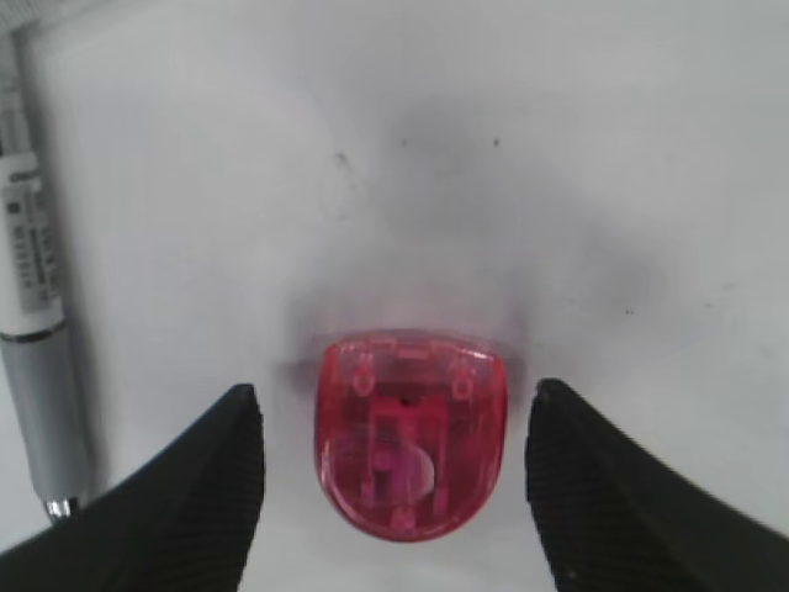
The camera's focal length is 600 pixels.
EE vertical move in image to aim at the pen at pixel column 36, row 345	up
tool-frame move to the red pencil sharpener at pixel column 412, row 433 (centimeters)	right by 0.4, then down by 0.2, then back by 0.7
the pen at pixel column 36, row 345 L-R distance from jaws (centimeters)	left by 6.8
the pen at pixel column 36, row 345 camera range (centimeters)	11.7
